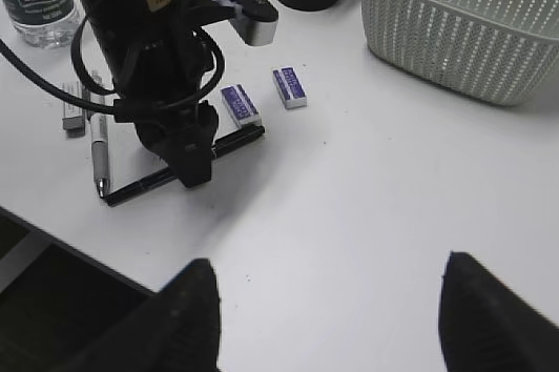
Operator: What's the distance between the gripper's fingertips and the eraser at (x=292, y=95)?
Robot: 36.6 cm
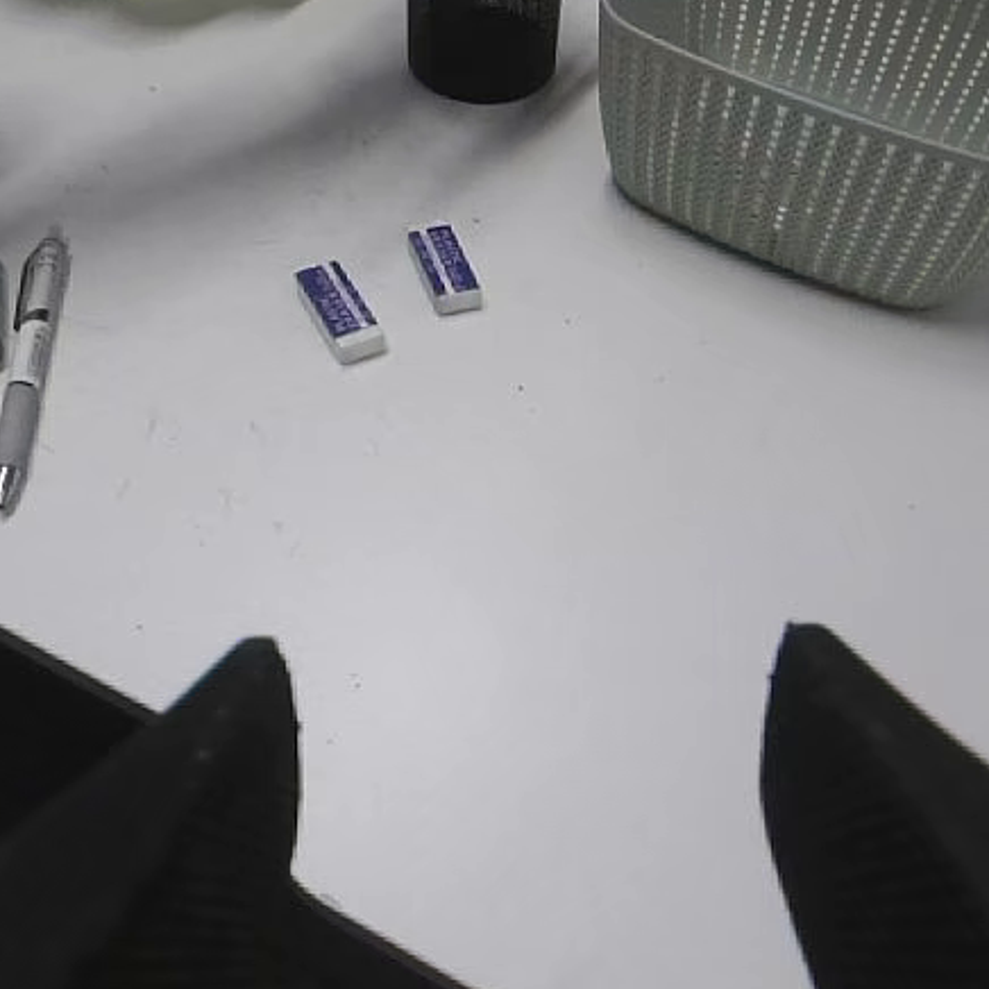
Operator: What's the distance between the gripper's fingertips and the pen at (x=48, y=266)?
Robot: 41.9 cm
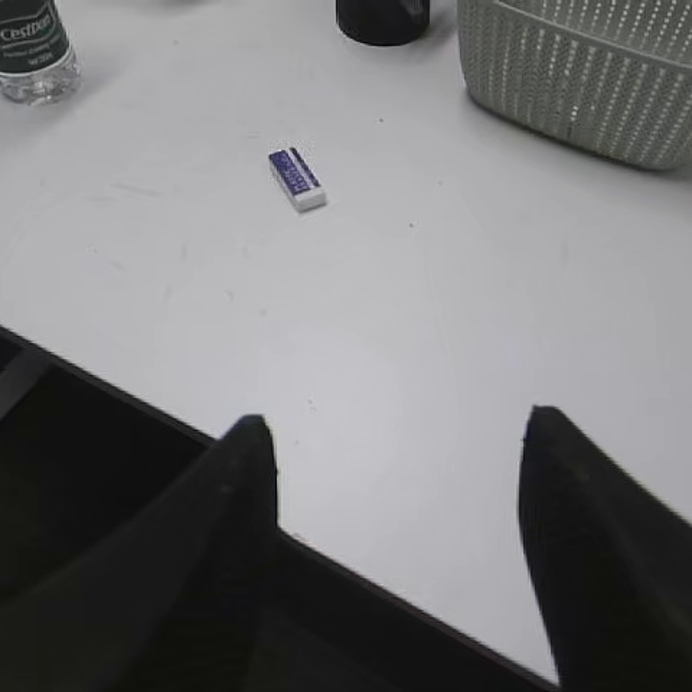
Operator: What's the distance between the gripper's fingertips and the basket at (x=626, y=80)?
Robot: 38.5 cm
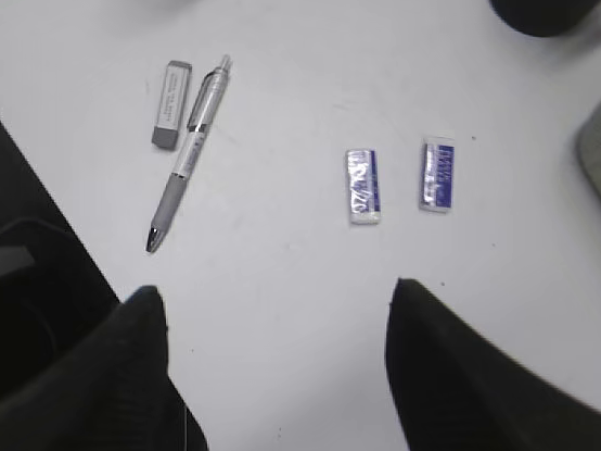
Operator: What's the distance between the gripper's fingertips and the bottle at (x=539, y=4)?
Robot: 33.9 cm
